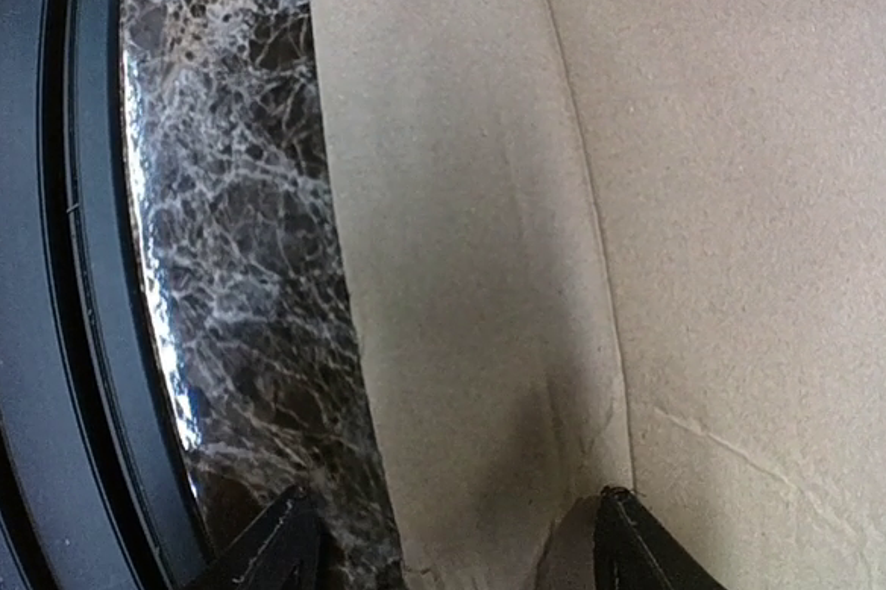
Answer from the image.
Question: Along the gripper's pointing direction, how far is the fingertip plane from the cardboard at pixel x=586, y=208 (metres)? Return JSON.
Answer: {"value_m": 0.046}

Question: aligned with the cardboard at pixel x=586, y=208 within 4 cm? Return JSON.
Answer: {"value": false}

